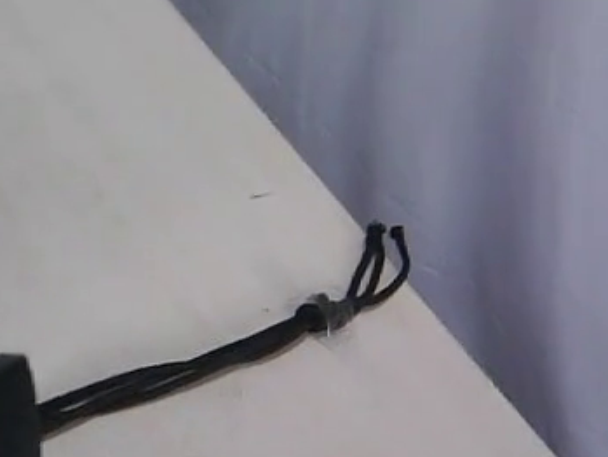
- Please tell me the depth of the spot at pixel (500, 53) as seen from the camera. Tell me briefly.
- The spot at pixel (500, 53) sits about 97.2 centimeters away.
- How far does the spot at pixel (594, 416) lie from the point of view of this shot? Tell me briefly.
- The depth is 100.7 centimeters.
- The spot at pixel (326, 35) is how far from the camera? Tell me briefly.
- Around 113.7 centimeters.
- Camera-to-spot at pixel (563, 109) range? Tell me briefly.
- I'd say 93.9 centimeters.
